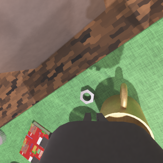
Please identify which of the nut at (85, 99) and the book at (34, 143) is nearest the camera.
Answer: the nut
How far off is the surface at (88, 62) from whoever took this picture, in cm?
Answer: 104.9 cm
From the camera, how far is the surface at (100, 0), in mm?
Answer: 750 mm
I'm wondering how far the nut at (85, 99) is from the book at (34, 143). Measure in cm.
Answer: 22.4 cm
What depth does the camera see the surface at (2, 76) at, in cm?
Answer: 137.5 cm
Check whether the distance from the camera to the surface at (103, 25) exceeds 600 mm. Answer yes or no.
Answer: yes
